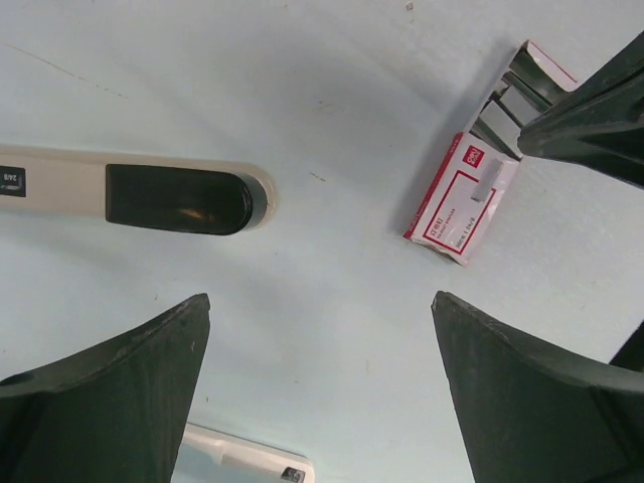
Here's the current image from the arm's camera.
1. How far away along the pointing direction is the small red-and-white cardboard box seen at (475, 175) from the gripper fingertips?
roughly 9.0 cm
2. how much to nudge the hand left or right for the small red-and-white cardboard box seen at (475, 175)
8.7 cm to the right
